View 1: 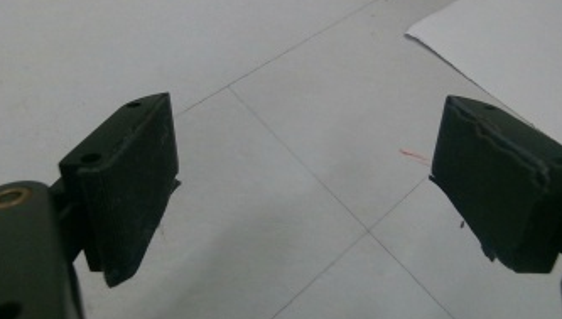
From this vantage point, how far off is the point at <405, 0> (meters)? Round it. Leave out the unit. 0.21
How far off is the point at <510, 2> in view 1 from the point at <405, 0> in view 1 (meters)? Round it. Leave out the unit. 0.06
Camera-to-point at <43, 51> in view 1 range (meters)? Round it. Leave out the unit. 0.18
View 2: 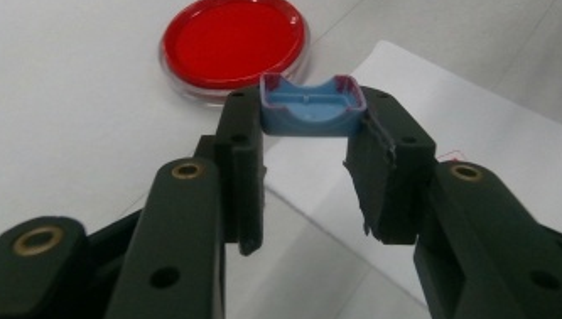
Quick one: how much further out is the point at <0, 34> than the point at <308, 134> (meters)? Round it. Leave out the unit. 0.15
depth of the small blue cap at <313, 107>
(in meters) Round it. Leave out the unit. 0.08
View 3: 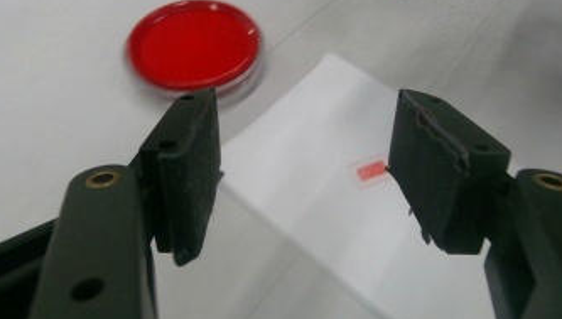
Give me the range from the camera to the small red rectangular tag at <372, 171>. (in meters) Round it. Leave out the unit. 0.18
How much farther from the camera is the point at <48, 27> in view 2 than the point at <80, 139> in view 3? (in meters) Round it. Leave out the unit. 0.04
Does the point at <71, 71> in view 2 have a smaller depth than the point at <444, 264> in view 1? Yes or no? no
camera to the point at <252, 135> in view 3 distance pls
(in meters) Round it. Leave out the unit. 0.19
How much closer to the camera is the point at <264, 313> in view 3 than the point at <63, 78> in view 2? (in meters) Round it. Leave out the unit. 0.06
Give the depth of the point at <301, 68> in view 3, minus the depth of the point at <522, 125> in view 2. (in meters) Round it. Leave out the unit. 0.05
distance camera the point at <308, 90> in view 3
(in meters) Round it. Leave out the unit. 0.21
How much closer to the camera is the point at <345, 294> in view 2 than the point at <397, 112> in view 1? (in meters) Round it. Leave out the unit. 0.04
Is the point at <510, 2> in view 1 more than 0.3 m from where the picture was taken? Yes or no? no
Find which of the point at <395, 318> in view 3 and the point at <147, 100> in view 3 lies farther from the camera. point at <147, 100> in view 3
